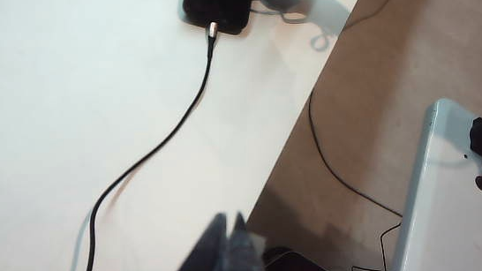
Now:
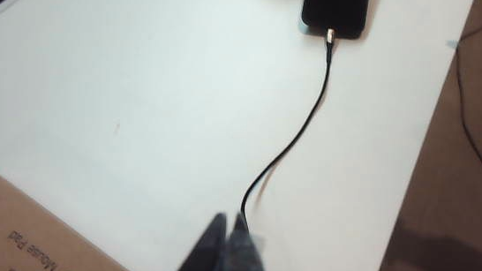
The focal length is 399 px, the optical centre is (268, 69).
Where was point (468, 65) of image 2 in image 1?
hidden
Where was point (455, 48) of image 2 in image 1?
[328, 55]
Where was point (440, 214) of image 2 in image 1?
[275, 190]
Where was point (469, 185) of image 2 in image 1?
[303, 167]
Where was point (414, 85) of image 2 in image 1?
[289, 84]
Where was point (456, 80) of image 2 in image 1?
hidden
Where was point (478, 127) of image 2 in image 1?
[320, 117]
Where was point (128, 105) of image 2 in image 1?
out of view
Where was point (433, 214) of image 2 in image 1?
[269, 191]
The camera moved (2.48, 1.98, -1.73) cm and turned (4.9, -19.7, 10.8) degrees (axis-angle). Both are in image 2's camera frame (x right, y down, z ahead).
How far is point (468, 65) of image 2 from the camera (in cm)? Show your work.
In image 1: hidden, so can't triangulate
Depth ≈ 138.8 cm
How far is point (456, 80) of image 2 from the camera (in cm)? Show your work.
In image 1: hidden, so can't triangulate
Depth ≈ 135.0 cm
